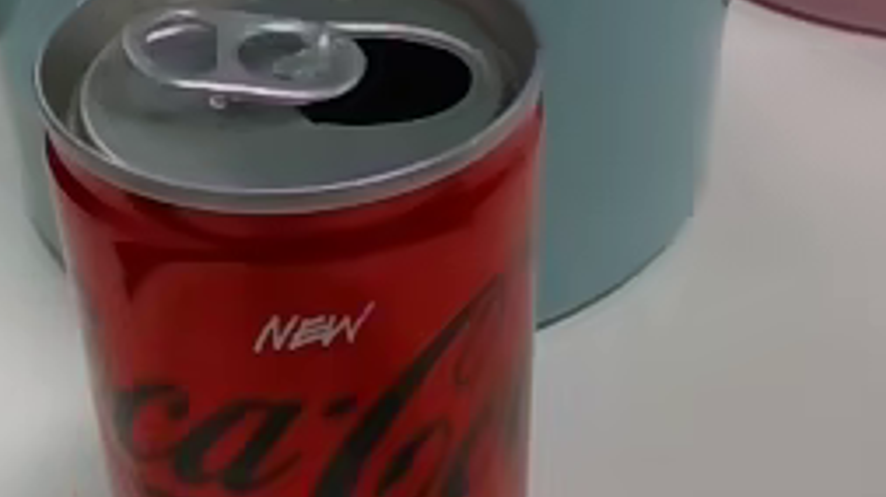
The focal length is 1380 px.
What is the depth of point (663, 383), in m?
0.244
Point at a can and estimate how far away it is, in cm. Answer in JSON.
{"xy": [299, 246], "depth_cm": 12.6}
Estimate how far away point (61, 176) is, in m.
0.136
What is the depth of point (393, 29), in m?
0.152
